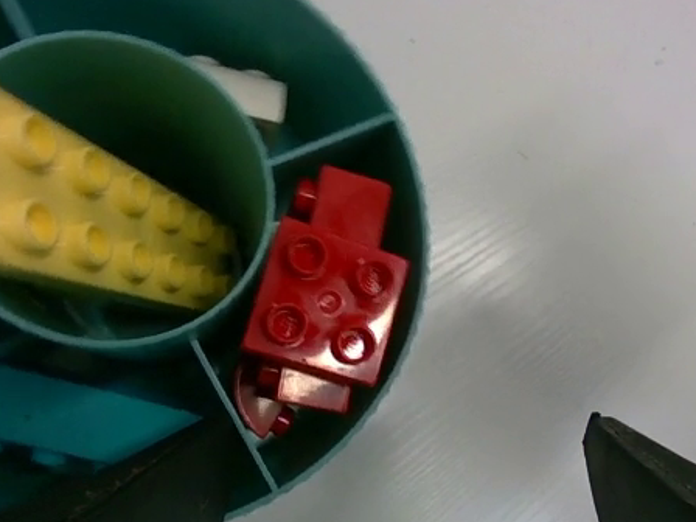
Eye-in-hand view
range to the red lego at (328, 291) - 5.6 inches
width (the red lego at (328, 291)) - 1.3 inches
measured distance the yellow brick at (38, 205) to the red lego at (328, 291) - 2.3 inches
